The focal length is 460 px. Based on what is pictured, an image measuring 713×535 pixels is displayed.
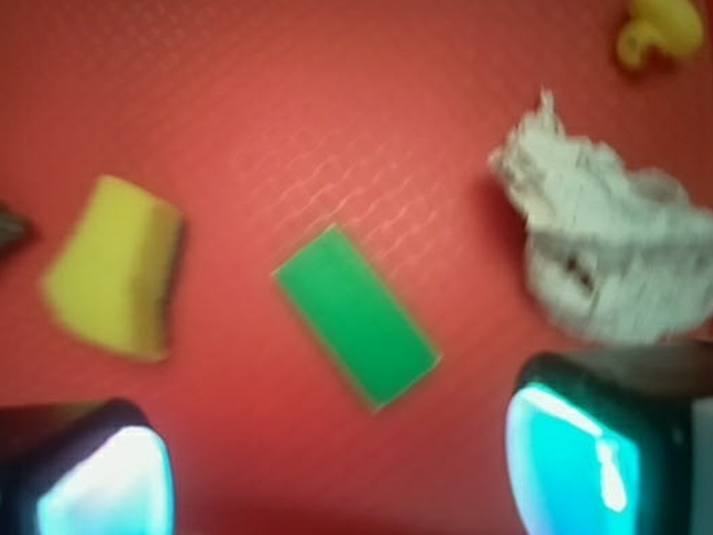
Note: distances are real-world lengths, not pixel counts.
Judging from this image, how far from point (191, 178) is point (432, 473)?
0.146 meters

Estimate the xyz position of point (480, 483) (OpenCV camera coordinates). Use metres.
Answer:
(0.046, 0.079, 0.166)

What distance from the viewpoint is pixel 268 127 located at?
18.0 centimetres

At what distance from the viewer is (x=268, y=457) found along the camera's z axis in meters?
0.167

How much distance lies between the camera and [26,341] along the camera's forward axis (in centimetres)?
17.1

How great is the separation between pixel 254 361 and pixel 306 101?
0.343 ft

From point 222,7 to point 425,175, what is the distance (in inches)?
4.42

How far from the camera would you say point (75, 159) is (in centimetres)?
18.0

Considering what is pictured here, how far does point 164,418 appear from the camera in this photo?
168 mm

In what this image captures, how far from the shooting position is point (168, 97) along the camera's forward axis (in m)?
0.182

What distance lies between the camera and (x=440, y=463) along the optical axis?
16.6cm

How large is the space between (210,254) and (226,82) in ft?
0.235

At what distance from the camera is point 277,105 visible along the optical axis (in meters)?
0.181

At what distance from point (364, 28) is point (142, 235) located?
0.121 metres

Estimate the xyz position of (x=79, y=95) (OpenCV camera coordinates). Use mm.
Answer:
(-118, -73, 182)

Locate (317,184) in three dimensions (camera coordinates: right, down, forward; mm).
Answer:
(-15, -33, 177)

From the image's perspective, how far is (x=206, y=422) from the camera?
0.551ft

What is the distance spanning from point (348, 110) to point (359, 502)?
5.88 inches
